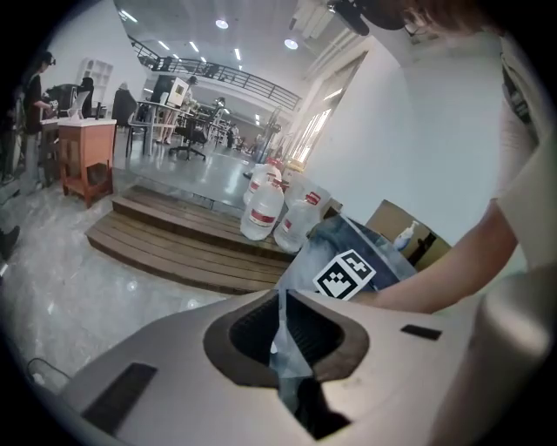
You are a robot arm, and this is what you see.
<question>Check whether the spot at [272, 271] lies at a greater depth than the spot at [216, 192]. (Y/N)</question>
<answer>N</answer>
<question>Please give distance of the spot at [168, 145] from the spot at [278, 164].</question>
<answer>9 feet</answer>
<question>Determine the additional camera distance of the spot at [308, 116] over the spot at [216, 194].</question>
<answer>9 feet</answer>
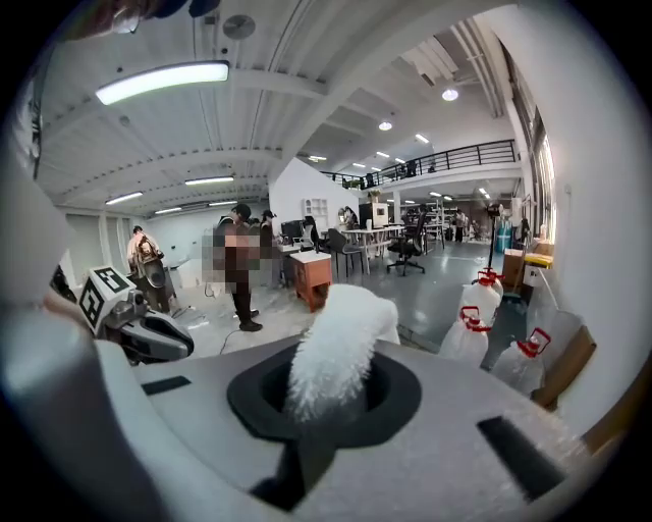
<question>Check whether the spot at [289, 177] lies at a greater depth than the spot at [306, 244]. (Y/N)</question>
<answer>Y</answer>
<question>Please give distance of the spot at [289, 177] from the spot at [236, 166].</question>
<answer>7 feet</answer>
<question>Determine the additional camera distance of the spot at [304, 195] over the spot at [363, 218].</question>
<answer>9 feet</answer>
